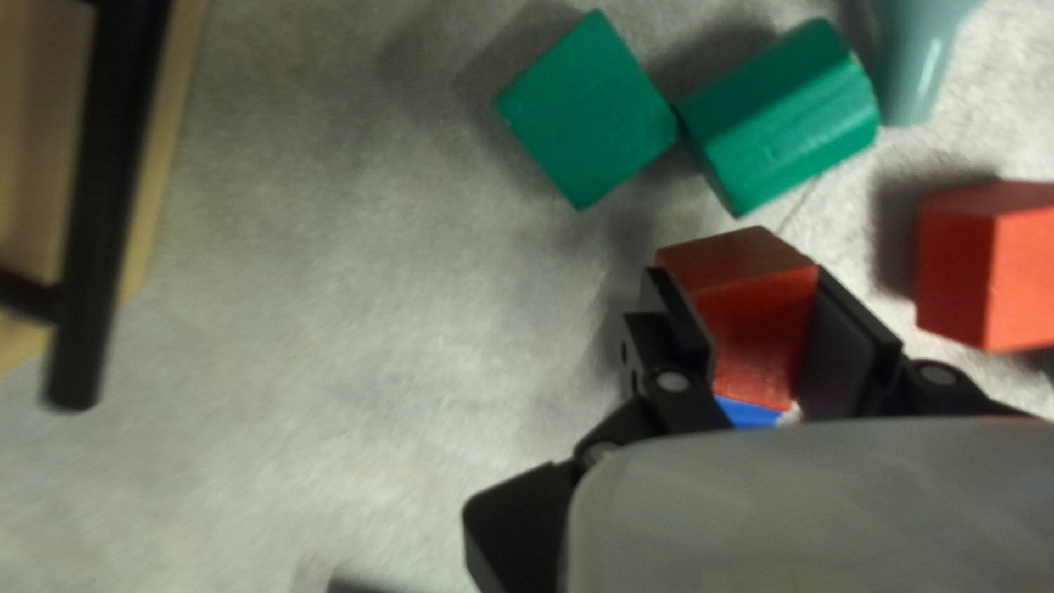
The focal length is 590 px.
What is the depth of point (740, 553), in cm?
6.7
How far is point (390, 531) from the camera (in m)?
0.254
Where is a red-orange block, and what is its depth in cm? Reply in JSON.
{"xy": [986, 223], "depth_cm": 15.5}
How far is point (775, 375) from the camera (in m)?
0.154
